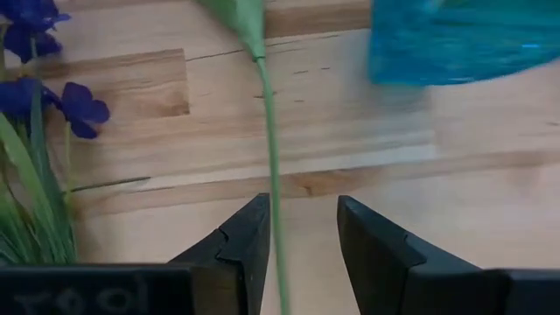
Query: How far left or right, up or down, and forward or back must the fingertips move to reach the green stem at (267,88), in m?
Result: Left 0.020 m, up 0.036 m, forward 0.086 m.
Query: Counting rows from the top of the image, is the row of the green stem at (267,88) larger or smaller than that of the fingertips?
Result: Smaller.
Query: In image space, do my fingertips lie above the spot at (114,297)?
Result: Yes.
